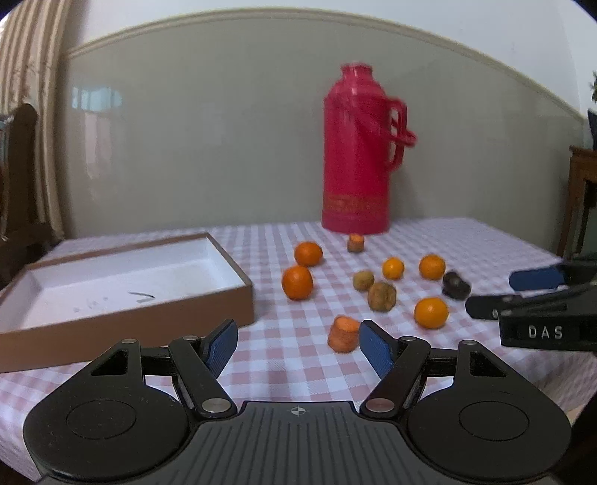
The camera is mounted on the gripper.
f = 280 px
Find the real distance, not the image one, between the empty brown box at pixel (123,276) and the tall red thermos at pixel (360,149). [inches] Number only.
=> 18.7
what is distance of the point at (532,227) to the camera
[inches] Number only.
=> 32.2
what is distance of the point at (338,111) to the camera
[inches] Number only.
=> 19.4
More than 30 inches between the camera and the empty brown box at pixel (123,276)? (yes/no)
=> No.
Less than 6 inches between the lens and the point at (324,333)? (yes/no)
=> No.
